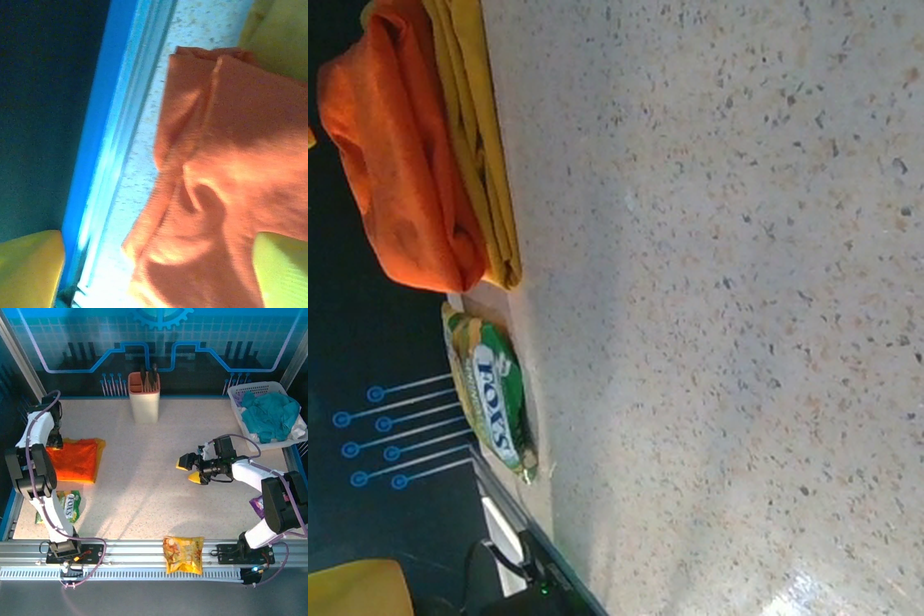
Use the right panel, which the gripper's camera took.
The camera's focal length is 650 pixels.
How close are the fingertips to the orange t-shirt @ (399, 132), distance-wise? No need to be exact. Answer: about 0.36 m
